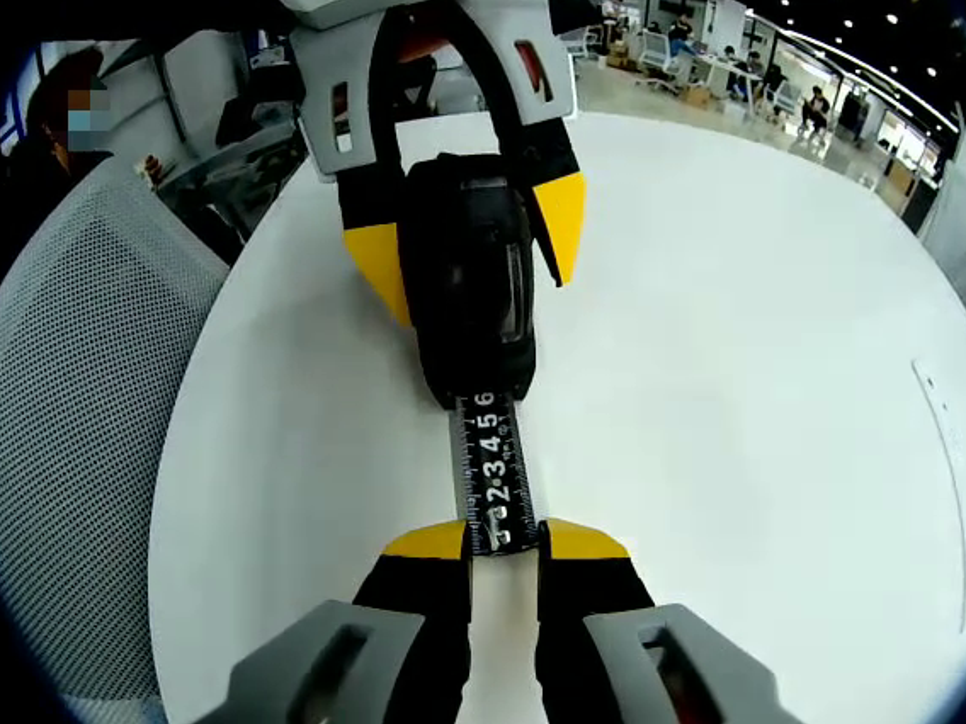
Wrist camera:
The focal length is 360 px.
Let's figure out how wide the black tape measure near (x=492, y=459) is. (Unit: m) 0.023 m
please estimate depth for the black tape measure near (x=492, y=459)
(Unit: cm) 13.1 cm
